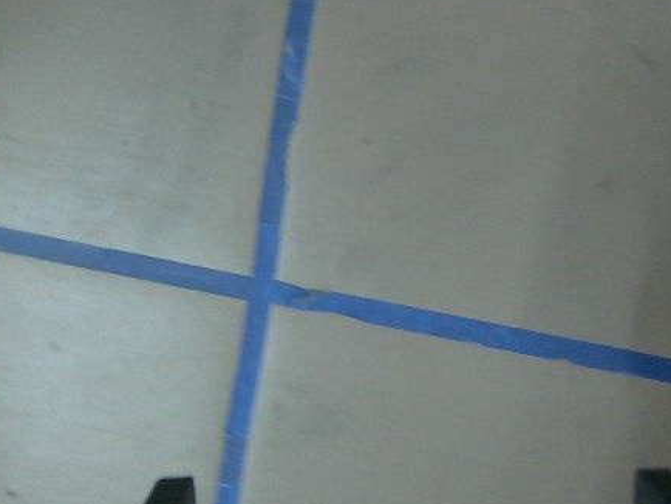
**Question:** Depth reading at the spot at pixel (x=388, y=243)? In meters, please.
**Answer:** approx. 0.28 m

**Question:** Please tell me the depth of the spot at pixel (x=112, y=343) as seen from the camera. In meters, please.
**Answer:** approx. 0.30 m

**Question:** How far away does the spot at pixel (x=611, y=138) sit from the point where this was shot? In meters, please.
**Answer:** approx. 0.27 m

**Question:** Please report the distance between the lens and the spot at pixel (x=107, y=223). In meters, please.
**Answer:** approx. 0.29 m

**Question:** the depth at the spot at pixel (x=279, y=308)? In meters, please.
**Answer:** approx. 0.29 m

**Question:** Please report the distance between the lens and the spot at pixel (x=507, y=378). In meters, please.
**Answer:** approx. 0.28 m

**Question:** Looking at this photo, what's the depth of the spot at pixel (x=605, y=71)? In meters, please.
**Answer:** approx. 0.26 m

